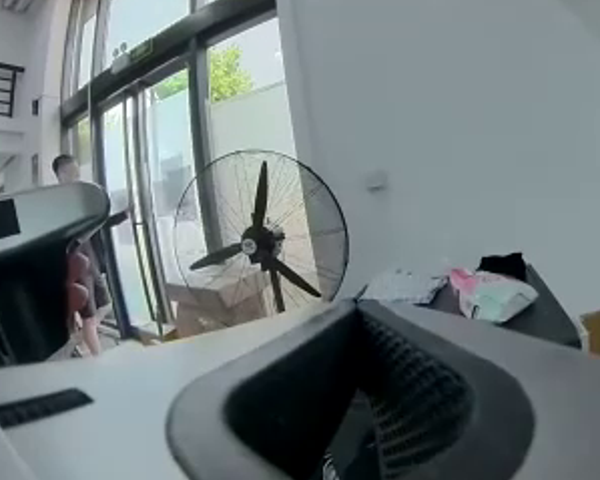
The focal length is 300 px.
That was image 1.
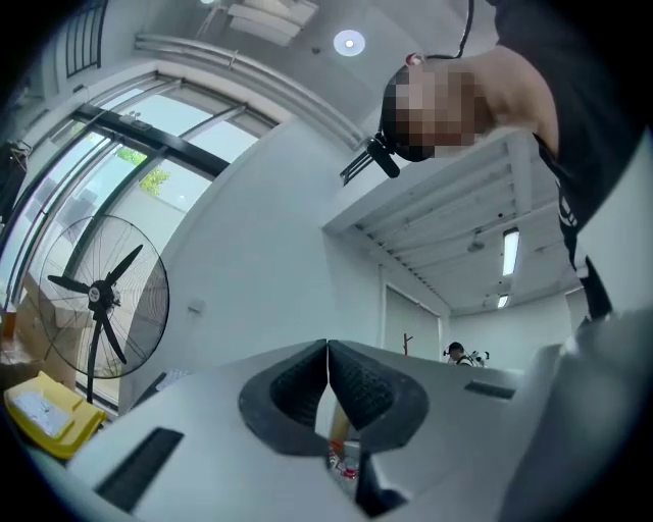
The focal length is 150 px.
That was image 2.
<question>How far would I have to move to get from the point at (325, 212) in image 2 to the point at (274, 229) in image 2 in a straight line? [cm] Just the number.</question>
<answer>82</answer>
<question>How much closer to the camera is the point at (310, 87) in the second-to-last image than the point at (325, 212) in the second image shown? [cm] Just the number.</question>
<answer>45</answer>
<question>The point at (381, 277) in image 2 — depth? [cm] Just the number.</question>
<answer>267</answer>
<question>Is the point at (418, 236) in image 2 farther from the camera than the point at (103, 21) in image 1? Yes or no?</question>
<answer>No</answer>
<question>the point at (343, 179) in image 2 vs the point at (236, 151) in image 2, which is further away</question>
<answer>point at (343, 179) in image 2</answer>
